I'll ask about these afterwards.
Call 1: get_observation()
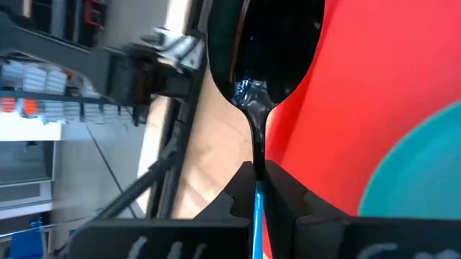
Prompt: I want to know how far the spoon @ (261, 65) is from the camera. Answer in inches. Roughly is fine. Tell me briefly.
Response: 4 inches.

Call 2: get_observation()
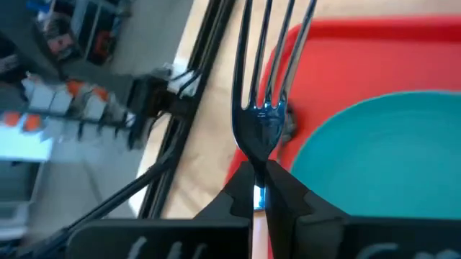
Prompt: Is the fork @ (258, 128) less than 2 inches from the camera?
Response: No.

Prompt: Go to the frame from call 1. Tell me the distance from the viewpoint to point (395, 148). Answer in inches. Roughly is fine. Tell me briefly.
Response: The camera is 7 inches from point (395, 148).

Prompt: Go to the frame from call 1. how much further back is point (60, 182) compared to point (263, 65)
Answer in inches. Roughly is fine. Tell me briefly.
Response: My estimate is 208 inches.

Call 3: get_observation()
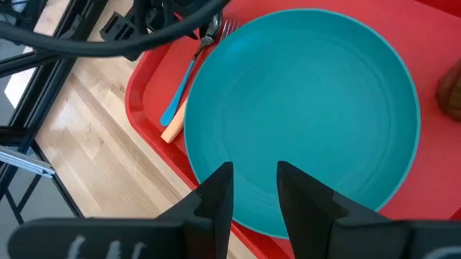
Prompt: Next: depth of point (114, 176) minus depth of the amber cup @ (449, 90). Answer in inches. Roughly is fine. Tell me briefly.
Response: About 8 inches further away.

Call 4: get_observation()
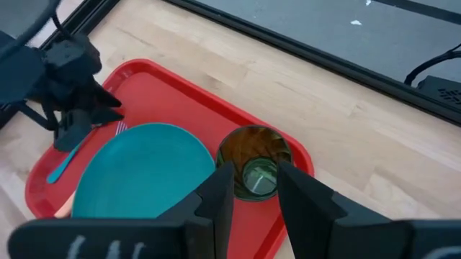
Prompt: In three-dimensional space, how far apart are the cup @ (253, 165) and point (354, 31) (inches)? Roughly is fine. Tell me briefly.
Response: It's about 54 inches.

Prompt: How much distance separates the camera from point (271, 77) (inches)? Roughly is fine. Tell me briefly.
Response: Maybe 17 inches.

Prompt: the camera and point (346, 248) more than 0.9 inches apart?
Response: Yes.

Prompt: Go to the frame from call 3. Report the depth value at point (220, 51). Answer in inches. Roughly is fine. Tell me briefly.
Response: Roughly 12 inches.

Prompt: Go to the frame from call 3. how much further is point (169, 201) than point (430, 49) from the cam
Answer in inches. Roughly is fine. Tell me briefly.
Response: Just about 5 inches.

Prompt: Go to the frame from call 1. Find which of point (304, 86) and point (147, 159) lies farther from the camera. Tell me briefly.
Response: I think point (147, 159).

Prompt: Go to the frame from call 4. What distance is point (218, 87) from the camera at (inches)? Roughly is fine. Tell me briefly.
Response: Roughly 18 inches from the viewpoint.

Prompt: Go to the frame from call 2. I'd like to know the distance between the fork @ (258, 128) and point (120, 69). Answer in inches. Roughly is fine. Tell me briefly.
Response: About 150 inches.

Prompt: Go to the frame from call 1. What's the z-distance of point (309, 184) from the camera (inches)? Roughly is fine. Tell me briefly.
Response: I'd say 11 inches.

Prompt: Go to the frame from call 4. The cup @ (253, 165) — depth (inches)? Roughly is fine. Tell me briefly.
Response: Close to 14 inches.

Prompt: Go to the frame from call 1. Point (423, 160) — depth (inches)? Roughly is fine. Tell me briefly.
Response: 7 inches.

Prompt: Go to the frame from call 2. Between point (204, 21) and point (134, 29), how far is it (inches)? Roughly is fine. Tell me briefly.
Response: That's roughly 127 inches.

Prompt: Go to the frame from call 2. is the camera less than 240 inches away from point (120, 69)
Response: Yes.

